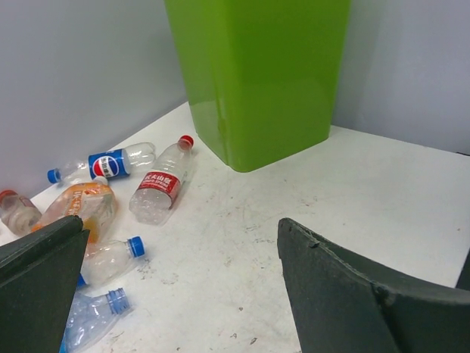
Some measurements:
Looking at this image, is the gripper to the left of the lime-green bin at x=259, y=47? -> yes
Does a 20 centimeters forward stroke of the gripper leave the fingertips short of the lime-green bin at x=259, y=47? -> yes
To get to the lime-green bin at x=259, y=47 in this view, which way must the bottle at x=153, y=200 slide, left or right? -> right
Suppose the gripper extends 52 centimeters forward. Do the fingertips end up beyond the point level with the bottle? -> yes
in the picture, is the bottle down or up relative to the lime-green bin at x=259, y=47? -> down
